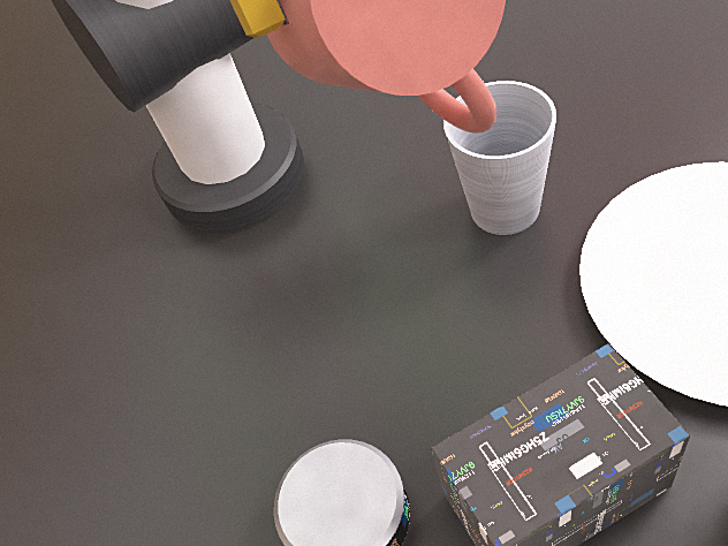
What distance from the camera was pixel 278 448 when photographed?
548 mm

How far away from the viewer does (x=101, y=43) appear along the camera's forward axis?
52.1 centimetres

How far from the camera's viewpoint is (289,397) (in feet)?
1.87

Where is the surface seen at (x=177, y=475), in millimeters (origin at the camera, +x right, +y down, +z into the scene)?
(-135, 146, 551)

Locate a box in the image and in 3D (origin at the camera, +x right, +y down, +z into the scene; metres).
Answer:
(559,464), at (0.108, 0.106, 0.419)

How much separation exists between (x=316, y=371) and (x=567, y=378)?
0.672 ft

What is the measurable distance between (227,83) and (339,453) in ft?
1.00

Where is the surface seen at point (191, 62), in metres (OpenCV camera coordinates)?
(-0.126, -0.154, 0.567)

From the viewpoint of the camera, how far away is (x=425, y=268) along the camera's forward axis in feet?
2.02

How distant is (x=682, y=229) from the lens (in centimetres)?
58.7

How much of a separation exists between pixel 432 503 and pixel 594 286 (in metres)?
0.20

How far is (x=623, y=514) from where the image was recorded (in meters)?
0.47

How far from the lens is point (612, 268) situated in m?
0.57

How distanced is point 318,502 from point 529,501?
140 mm

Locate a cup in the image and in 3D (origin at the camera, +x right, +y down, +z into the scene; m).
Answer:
(509, 177), at (0.106, -0.069, 0.555)

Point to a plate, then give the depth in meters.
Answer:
(718, 280), 0.555 meters

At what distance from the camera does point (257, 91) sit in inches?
31.14
